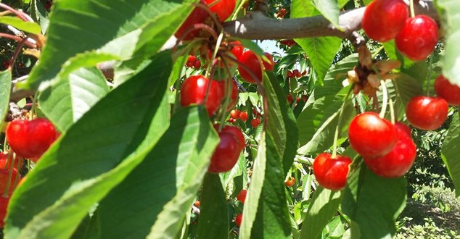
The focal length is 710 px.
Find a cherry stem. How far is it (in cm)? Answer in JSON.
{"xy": [339, 124], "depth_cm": 35.8}
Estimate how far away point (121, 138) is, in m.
0.26
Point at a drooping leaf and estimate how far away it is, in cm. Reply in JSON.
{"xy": [72, 97], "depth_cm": 30.6}
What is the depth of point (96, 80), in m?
0.31
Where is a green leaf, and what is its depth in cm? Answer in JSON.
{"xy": [281, 121], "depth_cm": 31.8}
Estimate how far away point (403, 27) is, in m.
0.31
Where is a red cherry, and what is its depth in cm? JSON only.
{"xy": [395, 158], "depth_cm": 31.8}
